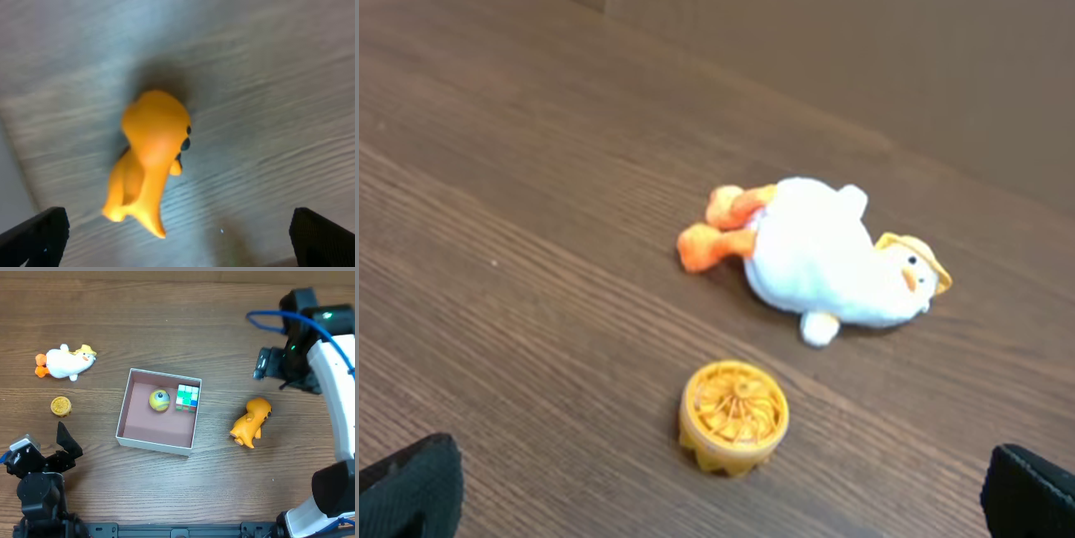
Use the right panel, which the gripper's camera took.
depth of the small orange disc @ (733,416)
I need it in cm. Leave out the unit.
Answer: 24.5
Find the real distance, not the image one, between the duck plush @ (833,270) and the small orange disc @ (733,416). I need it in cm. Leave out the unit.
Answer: 10.8
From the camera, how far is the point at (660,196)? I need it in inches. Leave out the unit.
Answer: 15.9
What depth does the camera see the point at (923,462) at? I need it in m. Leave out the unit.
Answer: 0.283
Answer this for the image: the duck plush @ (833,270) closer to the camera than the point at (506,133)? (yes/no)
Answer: yes
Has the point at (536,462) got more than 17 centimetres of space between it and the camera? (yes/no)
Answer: yes
